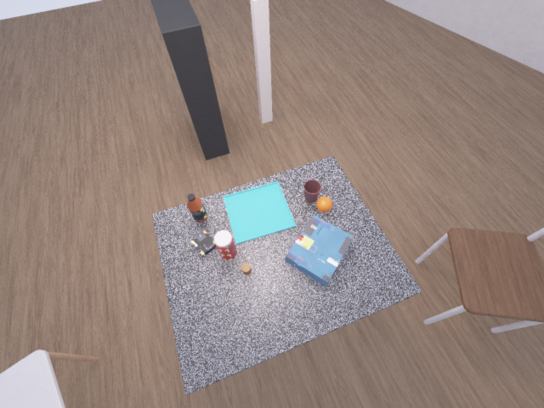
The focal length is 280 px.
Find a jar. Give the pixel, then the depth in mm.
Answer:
(225, 245), 1052 mm

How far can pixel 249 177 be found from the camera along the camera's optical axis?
2294 mm

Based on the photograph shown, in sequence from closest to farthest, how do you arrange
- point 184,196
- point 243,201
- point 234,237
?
point 234,237 → point 243,201 → point 184,196

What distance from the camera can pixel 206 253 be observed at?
1180mm

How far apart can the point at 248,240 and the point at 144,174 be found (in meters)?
1.52

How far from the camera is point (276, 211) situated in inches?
50.83

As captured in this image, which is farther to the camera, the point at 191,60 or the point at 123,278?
the point at 123,278

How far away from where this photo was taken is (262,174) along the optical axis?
2.30 meters

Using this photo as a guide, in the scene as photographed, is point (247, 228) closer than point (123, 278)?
Yes

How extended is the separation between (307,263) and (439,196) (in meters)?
1.57

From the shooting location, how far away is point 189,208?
1172mm

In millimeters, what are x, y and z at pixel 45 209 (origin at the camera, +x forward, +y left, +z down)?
(2185, 1746, 43)

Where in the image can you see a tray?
(257, 212)

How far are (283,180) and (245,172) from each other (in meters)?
0.98

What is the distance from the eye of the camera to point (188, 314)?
3.509 ft

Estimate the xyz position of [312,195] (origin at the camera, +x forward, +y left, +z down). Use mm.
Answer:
(1235, -176, -39)

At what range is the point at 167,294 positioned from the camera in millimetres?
1111

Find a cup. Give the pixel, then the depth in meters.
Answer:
(313, 189), 1.310 meters

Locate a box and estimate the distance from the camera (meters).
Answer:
[319, 250], 1.127 meters

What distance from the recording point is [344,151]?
2408 mm

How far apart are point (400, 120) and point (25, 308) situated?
125.42 inches
